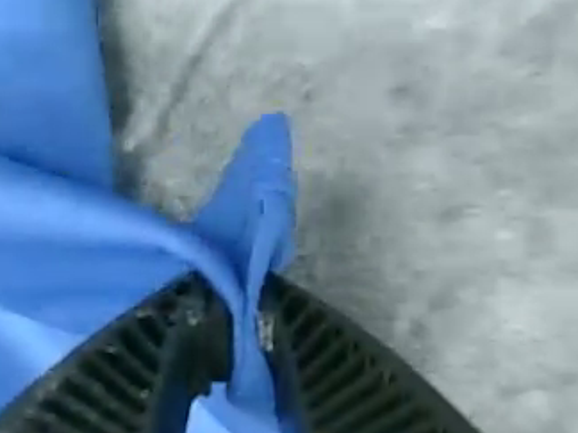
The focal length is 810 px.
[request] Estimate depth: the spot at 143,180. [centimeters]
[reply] Roughly 17.7 centimeters from the viewpoint.
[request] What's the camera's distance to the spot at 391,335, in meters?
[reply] 0.191 meters or so.
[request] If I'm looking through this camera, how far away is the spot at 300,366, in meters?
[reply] Close to 0.114 meters.
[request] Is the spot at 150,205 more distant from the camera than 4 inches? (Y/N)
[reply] Y.
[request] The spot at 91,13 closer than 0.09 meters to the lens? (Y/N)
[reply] N.
